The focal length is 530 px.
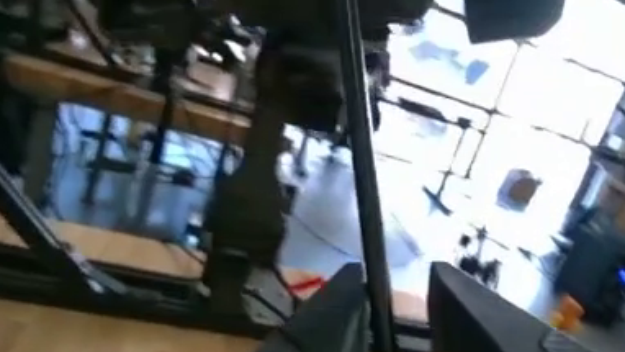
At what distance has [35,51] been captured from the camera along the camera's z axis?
5.094ft

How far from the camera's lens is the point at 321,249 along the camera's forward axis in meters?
3.002

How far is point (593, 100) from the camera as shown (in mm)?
4537

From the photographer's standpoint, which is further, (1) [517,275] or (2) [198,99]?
(1) [517,275]

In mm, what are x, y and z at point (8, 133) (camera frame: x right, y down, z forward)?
(-839, -116, 1549)

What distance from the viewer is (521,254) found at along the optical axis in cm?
387.6

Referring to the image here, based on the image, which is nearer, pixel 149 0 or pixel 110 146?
pixel 149 0

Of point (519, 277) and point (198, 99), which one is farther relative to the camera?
point (519, 277)

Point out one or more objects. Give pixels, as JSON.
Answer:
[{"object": "dark shaft", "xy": [364, 169]}]

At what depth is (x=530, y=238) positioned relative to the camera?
166.09 inches

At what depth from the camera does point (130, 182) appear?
286.7cm

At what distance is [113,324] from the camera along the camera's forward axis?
53.8cm

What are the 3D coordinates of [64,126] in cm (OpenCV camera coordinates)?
(-69.5, -13.6, 156.5)

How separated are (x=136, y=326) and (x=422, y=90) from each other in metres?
4.361

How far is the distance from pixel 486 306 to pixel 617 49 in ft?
17.099

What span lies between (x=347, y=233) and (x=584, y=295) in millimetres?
1525

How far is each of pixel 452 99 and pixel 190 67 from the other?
336.1 cm

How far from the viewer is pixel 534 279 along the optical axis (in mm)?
3505
